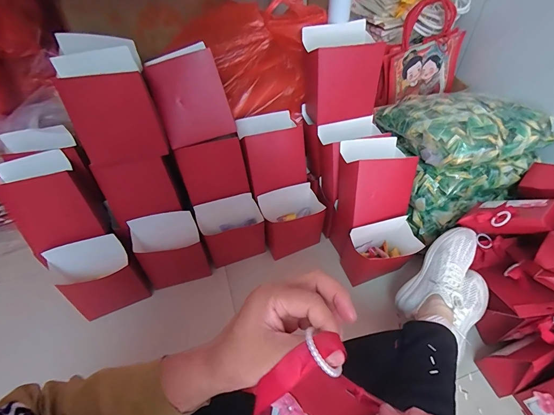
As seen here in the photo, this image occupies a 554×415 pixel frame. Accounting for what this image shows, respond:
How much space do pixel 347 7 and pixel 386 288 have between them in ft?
2.29

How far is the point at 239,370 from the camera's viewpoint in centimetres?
23.7

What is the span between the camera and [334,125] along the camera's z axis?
763 millimetres

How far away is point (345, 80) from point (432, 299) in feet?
1.65

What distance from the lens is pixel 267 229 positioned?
2.613 feet

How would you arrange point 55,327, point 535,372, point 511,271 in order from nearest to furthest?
1. point 535,372
2. point 511,271
3. point 55,327

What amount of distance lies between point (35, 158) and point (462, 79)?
122.8cm

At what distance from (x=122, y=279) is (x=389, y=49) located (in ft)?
3.04

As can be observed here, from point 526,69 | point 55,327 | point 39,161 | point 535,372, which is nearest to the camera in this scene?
point 535,372

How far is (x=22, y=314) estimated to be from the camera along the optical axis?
39.21 inches

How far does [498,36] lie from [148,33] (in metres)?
1.00

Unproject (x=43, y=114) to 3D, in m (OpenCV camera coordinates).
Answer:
(-0.566, -0.227, 0.805)

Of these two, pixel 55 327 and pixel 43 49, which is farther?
pixel 55 327

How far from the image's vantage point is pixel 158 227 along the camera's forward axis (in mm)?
807

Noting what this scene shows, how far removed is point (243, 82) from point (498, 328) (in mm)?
843

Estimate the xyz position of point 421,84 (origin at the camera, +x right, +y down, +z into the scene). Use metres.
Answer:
(0.468, -0.396, 0.970)

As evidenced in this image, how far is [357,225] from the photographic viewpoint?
2.353 ft

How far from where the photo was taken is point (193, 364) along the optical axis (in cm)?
26.0

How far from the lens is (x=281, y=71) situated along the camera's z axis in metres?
0.81

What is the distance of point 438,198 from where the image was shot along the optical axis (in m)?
0.75

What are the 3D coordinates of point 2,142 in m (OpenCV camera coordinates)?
(-0.663, -0.160, 0.809)

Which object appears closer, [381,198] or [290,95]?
[381,198]

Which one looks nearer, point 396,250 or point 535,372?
point 535,372
